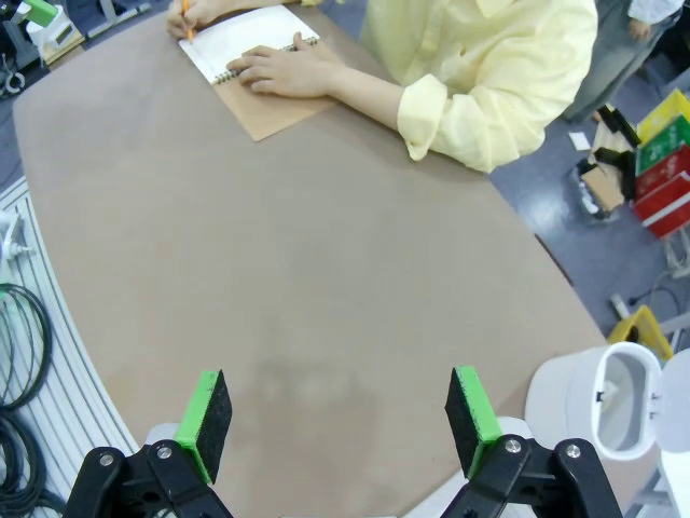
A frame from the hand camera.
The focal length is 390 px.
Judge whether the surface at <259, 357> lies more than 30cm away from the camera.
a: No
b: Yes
b
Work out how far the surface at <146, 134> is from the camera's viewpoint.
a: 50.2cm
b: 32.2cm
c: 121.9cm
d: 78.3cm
a
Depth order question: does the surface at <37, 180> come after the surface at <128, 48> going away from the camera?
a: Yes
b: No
b
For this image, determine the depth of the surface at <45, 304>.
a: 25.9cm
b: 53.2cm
b
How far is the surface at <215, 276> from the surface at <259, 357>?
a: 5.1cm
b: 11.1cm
b
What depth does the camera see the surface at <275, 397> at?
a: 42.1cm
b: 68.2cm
a
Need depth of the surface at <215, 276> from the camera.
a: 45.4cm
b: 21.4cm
a
